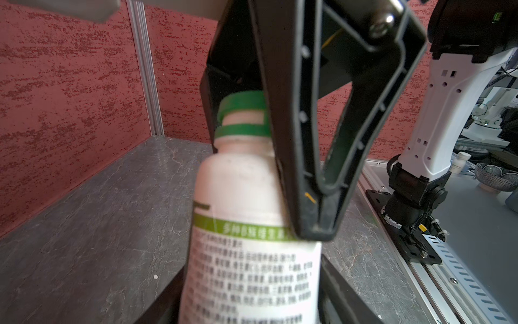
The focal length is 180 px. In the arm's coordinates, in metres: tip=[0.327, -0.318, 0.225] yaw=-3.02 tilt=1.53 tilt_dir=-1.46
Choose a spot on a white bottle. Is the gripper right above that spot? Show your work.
White bottle: at (252, 196)
Where the gripper would land: (255, 266)
Error right in the picture ≈ -0.005 m
Error up in the picture ≈ -0.017 m, ignoring height (the point only appears above the landing spot because of the viewpoint)
Picture right, in the arm's axes = (cos(yaw), sin(yaw)) = (cos(-3.02), sin(-3.02)) = (-0.993, -0.121)
Picture up, in the arm's axes = (-sin(yaw), cos(yaw)) = (0.121, -0.993)
Move = error right × picture right + error up × picture up = -0.005 × (-0.993, -0.121) + (-0.017) × (0.121, -0.993) = (0.003, 0.017) m
New position = tip + move = (0.327, -0.318) + (0.003, 0.017) = (0.330, -0.301) m
Length of the move = √(0.003² + 0.017²) = 0.017 m
Lined up (within 0.02 m)? 0.017 < 0.02, so yes
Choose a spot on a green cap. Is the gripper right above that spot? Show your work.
Green cap: at (241, 108)
Where the gripper would land: (255, 266)
Error right in the picture ≈ -0.010 m
Error up in the picture ≈ 0.007 m
Picture right, in the arm's axes = (cos(yaw), sin(yaw)) = (cos(-3.02), sin(-3.02)) = (-0.993, -0.121)
Picture up, in the arm's axes = (-sin(yaw), cos(yaw)) = (0.121, -0.993)
Move = error right × picture right + error up × picture up = -0.010 × (-0.993, -0.121) + 0.007 × (0.121, -0.993) = (0.011, -0.006) m
New position = tip + move = (0.327, -0.318) + (0.011, -0.006) = (0.338, -0.324) m
Length of the move = √(0.011² + (-0.006)²) = 0.013 m
Lined up (within 0.02 m)? 0.013 < 0.02, so yes
